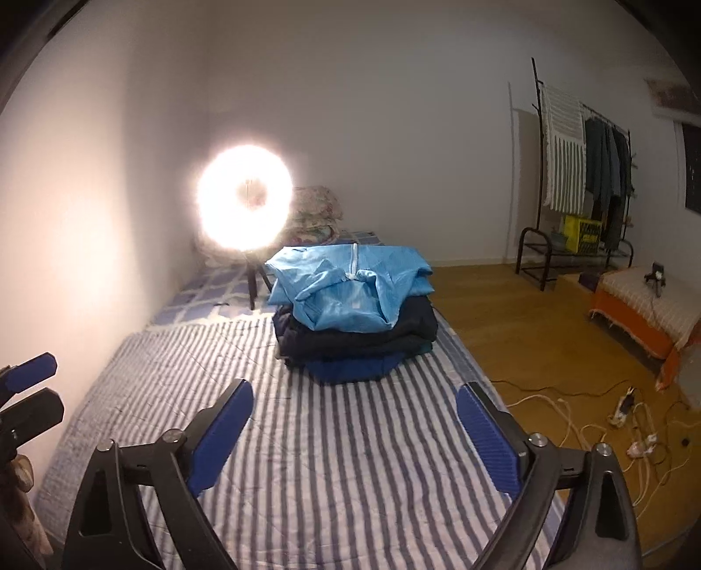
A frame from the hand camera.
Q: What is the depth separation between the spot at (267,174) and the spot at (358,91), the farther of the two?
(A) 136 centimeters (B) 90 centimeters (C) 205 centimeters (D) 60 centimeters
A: (D)
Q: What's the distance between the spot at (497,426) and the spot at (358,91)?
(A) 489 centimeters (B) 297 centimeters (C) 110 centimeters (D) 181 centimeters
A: (D)
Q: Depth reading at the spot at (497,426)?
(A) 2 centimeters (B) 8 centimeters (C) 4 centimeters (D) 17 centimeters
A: (B)
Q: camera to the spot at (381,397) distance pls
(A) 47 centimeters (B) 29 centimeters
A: (A)
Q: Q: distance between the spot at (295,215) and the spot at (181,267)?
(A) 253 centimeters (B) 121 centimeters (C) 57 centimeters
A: (C)
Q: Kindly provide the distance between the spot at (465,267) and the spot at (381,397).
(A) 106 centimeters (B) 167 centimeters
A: (B)
